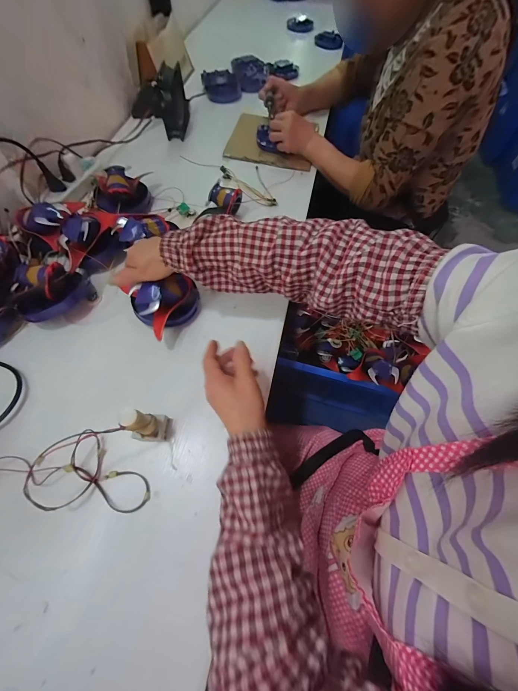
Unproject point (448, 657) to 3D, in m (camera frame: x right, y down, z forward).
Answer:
(0.116, 0.191, 0.162)

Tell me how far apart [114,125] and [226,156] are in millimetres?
317

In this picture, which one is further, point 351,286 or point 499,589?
point 351,286

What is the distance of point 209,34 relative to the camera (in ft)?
3.384

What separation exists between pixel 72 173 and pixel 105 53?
328 mm

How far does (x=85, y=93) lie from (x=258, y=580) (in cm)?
96.5

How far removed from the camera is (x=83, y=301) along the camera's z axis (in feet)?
1.546

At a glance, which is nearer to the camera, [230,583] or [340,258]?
[230,583]

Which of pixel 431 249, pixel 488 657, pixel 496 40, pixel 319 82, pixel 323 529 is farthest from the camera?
pixel 319 82

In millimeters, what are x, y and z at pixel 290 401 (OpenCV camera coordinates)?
(92, 164, 768)

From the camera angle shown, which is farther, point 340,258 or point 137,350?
point 137,350

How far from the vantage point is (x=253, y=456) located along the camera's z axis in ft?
0.869

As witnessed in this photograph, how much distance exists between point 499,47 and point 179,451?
85.7cm

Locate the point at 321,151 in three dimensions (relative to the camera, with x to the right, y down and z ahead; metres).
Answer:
(0.147, -0.456, 0.622)

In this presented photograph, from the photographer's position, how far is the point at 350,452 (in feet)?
1.600

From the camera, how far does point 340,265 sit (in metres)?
0.296

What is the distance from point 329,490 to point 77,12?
1.068 meters

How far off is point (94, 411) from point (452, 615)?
43.1cm

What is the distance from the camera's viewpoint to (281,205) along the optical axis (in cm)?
60.9

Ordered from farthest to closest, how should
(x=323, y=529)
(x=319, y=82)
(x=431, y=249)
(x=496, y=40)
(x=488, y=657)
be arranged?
(x=319, y=82) → (x=496, y=40) → (x=323, y=529) → (x=431, y=249) → (x=488, y=657)

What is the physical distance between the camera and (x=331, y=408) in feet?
2.499

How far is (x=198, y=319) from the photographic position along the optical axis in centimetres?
46.1

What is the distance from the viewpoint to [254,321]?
46.8 cm
